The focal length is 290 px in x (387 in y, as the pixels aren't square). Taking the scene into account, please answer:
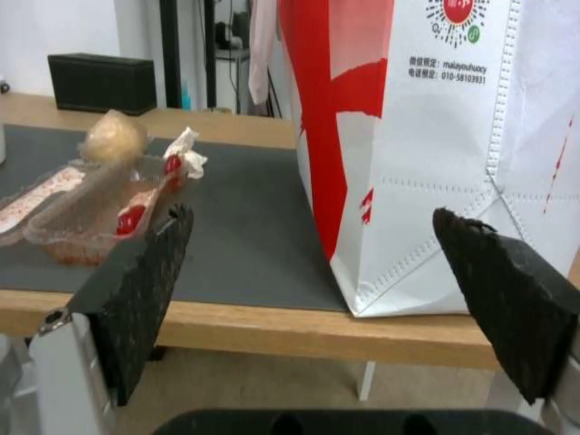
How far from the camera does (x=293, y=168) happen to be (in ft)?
1.731

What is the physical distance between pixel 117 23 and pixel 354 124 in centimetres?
84.4

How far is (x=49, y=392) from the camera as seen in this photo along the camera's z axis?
0.059 metres

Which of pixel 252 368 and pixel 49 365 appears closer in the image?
pixel 49 365

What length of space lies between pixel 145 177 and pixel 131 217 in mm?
147

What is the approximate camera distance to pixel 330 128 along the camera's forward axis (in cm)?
25.5

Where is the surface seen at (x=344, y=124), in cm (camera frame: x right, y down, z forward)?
(4.5, -5.8, 24.4)

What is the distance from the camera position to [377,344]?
0.266 meters

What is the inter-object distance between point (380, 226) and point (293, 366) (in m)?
1.087

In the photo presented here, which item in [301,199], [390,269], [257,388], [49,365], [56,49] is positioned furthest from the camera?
[257,388]

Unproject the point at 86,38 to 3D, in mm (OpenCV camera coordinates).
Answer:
(-562, -372, 808)

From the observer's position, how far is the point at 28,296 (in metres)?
0.251

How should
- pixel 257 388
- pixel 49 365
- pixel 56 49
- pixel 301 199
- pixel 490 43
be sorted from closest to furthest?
pixel 49 365 → pixel 490 43 → pixel 301 199 → pixel 56 49 → pixel 257 388

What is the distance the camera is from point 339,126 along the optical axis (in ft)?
0.814

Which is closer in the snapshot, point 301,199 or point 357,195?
point 357,195

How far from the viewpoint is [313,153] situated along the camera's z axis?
282mm

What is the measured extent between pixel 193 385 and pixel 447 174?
3.731ft

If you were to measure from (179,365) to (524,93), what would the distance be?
125.3cm

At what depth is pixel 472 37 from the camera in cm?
21.1

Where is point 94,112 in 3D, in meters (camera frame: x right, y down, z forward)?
(-0.496, -0.202, 0.744)

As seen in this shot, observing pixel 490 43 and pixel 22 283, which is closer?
pixel 490 43

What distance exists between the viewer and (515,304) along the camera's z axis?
0.086 metres

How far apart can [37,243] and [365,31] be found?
322 mm
